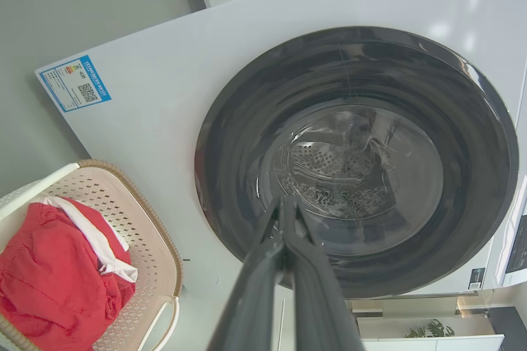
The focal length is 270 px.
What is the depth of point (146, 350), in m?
0.595
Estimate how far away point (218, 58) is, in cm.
35.6
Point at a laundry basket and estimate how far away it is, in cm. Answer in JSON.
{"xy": [90, 182], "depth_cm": 39.1}
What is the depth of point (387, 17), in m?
0.304
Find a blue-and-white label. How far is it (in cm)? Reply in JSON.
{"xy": [73, 80], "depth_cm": 40.6}
